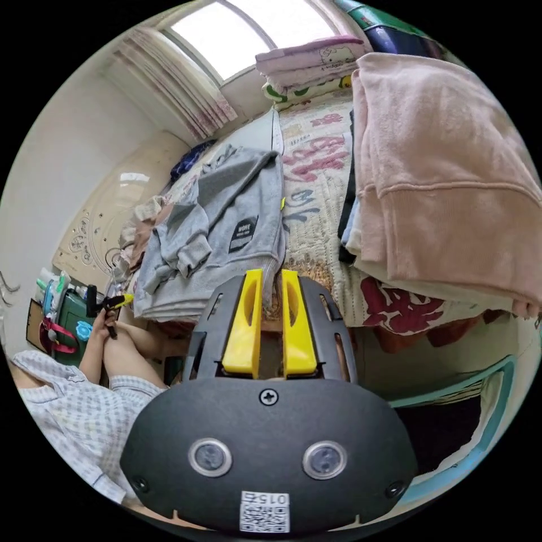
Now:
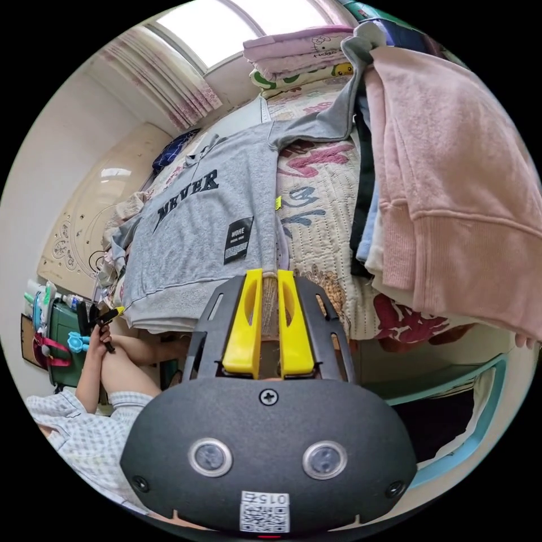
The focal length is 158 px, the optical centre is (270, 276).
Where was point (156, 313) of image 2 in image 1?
[165, 299]
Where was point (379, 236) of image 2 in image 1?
[357, 220]
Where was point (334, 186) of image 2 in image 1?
[329, 187]
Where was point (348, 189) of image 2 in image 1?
[341, 190]
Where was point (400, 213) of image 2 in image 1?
[371, 197]
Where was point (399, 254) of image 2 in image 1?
[373, 232]
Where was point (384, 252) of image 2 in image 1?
[361, 232]
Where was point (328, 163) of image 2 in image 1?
[327, 169]
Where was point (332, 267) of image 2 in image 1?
[322, 256]
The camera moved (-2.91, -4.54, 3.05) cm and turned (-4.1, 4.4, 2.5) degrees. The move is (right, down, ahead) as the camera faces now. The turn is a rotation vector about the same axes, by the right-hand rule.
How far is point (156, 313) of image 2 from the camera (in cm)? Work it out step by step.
Match in image 1: (165, 299)
Lens distortion: too large to triangulate
Depth ≈ 34.9 cm
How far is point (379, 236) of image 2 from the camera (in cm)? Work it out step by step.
Match in image 1: (357, 220)
Lens distortion: too large to triangulate
Depth ≈ 16.0 cm
